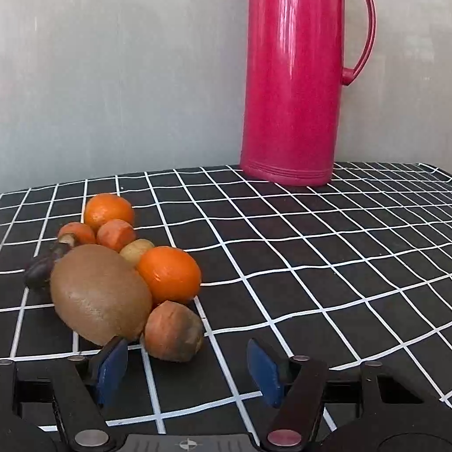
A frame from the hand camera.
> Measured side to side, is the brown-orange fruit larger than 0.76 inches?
Yes.
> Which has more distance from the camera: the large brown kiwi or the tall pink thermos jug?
The tall pink thermos jug.
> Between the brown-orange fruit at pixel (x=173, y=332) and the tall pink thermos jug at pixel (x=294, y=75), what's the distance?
About 14 inches.
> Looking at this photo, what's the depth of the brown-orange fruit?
About 6 inches.
